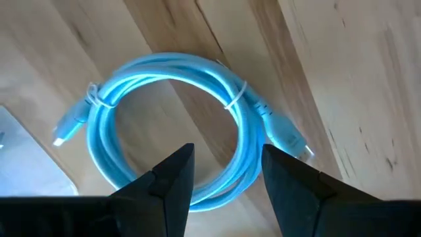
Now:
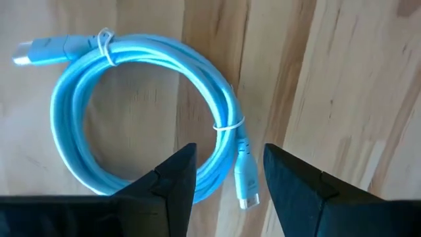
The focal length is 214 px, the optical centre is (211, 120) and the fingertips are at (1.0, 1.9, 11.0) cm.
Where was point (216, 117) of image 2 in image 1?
[218, 98]
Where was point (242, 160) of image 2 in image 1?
[268, 122]
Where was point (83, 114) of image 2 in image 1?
[121, 154]
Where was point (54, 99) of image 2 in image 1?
[92, 154]
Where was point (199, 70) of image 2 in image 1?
[176, 67]
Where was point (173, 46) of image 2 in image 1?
[146, 61]
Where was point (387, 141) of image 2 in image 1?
out of view
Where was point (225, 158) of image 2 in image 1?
[250, 131]
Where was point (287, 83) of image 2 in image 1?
[273, 26]
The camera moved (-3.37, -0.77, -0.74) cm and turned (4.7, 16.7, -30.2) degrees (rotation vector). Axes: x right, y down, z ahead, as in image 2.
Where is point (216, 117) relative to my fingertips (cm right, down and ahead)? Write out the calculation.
Same point in image 1: (218, 98)
Lens distortion: small
With the camera's turn undone = (218, 98) rotated by (-4.7, -16.7, 30.2) degrees = (163, 105)
Shift in x = 163 − 216 = -53 px
Pixels from centre = 163 − 211 = -48 px
Depth = (focal length × move right − pixels from centre × move ahead) / shift = (214 × (-3.37) − (-48) × (-0.74)) / (-53) = (-721.18 − 35.52) / (-53) = -756.7 / (-53) = 14.3 cm
Right of the camera = (x − centre x) × depth / focal length = (216 − 211) × 14.3 / 214 = 0.3 cm
Down from the camera = (y − centre y) × depth / focal length = (117 − 120) × 14.3 / 214 = -0.2 cm
From the fingertips = (right, down, depth) − fingertips = (0.3, -0.2, 14.3) − (1.0, 1.9, 11.0) = (-0.7, -2.1, 3.3) cm
Between the fingers? no
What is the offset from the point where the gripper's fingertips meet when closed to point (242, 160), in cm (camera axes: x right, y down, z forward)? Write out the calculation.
Same point in image 1: (268, 122)
Lens distortion: small
With the camera's turn undone = (268, 122) rotated by (-4.7, -16.7, 30.2) degrees = (194, 151)
Shift in x = 194 − 242 = -48 px
Pixels from centre = 194 − 211 = -17 px
Depth = (focal length × move right − pixels from centre × move ahead) / shift = (214 × (-3.37) − (-17) × (-0.74)) / (-48) = (-721.18 − 12.58) / (-48) = -733.76 / (-48) = 15.3 cm
Right of the camera = (x − centre x) × depth / focal length = (242 − 211) × 15.3 / 214 = 2.2 cm
Down from the camera = (y − centre y) × depth / focal length = (160 − 120) × 15.3 / 214 = 2.9 cm
From the fingertips = (right, down, depth) − fingertips = (2.2, 2.9, 15.3) − (1.0, 1.9, 11.0) = (1.2, 1.0, 4.3) cm
Between the fingers? no
